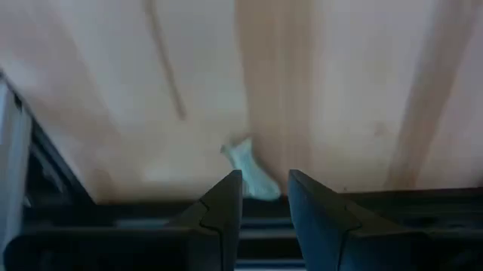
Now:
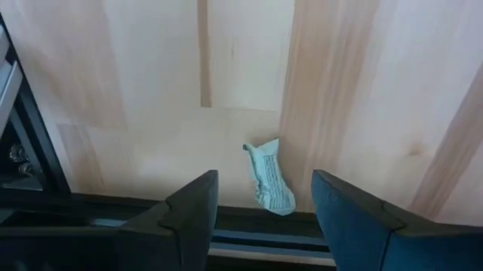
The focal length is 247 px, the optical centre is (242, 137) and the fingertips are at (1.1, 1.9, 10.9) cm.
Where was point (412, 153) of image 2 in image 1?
[378, 132]
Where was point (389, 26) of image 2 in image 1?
[324, 28]
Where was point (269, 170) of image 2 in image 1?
[248, 165]
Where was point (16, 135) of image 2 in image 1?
[38, 162]
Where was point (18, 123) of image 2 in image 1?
[38, 152]
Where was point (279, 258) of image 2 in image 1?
[276, 236]
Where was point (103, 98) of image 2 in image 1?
[99, 125]
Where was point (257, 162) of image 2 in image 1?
[236, 160]
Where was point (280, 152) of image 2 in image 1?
[255, 148]
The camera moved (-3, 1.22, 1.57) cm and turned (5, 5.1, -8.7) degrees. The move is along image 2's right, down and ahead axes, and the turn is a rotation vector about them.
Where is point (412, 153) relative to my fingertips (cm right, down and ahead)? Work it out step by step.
Match in image 1: (378, 132)
Lens distortion: small
Without the rotation = (378, 132) rotated by (-5, -5.1, 8.7) degrees = (349, 172)
Parallax in x = 349 − 412 = -63 px
Pixels from centre = 349 − 242 = 107 px
Depth = (focal length × move right − pixels from centre × move ahead) ÷ parallax = (247 × (-3) − 107 × 1.57) ÷ (-63) = (-741 − 167.99) ÷ (-63) = -908.99 ÷ (-63) = 14.4 cm
Right of the camera ≈ 10.1 cm
Down from the camera ≈ 1.0 cm
Offset = (right, down, depth) − fingertips = (10.1, 1.0, 14.4) − (1.1, 1.9, 10.9) = (9.0, -0.9, 3.5) cm
Would closing now pinch that exact spot? no
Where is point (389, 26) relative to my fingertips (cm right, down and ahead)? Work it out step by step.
Match in image 1: (324, 28)
Lens distortion: small
Without the rotation = (324, 28) rotated by (-5, -5.1, 8.7) degrees = (311, 66)
Parallax in x = 311 − 389 = -78 px
Pixels from centre = 311 − 242 = 69 px
Depth = (focal length × move right − pixels from centre × move ahead) ÷ parallax = (247 × (-3) − 69 × 1.57) ÷ (-78) = (-741 − 108.33) ÷ (-78) = -849.33 ÷ (-78) = 10.9 cm
Right of the camera ≈ 6.6 cm
Down from the camera ≈ -5.0 cm
Offset = (right, down, depth) − fingertips = (6.6, -5.0, 10.9) − (1.1, 1.9, 10.9) = (5.5, -6.9, 0.0) cm
Would closing now pinch that exact spot? no
